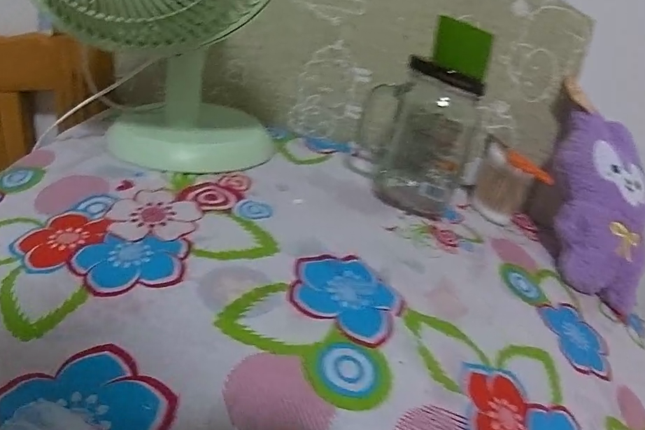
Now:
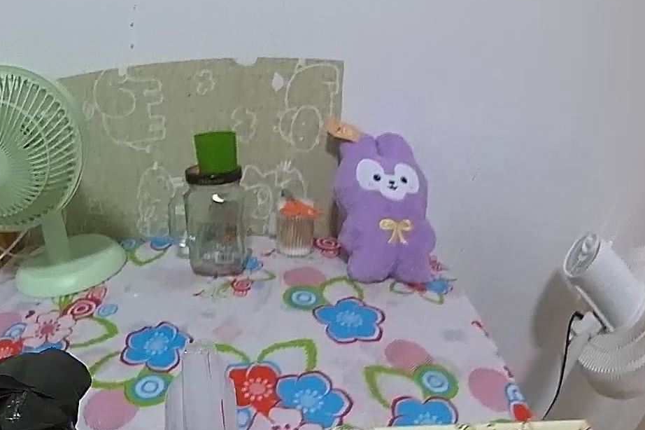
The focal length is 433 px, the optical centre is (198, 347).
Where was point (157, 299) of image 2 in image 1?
[332, 217]
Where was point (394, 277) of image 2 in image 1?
[603, 295]
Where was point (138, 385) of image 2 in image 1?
[327, 360]
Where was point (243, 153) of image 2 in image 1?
hidden
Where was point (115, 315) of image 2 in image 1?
[270, 222]
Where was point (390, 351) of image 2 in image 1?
[621, 400]
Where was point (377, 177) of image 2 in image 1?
[615, 169]
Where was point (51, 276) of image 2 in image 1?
[163, 141]
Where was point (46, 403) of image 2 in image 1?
moved
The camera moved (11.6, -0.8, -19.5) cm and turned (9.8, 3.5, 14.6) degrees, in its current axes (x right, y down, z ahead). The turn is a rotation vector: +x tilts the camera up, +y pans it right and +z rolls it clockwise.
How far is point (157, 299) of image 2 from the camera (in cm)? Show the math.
Match in image 1: (332, 217)
Lens distortion: too large to triangulate
Depth by eye ≈ 53.6 cm
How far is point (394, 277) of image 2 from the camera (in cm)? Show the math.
Match in image 1: (603, 295)
Lens distortion: too large to triangulate
Depth by eye ≈ 52.5 cm
